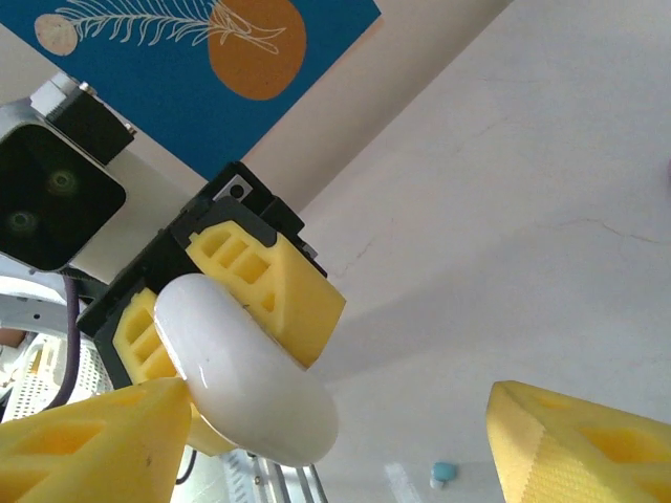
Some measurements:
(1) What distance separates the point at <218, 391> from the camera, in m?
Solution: 0.086
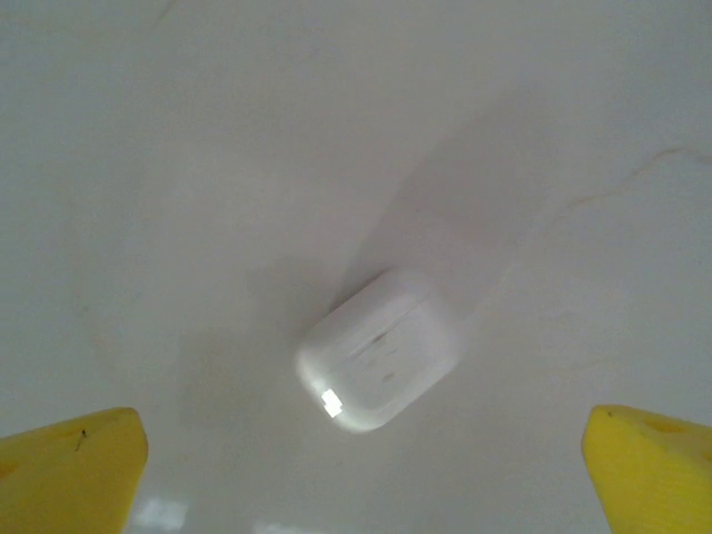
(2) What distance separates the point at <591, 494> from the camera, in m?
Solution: 0.185
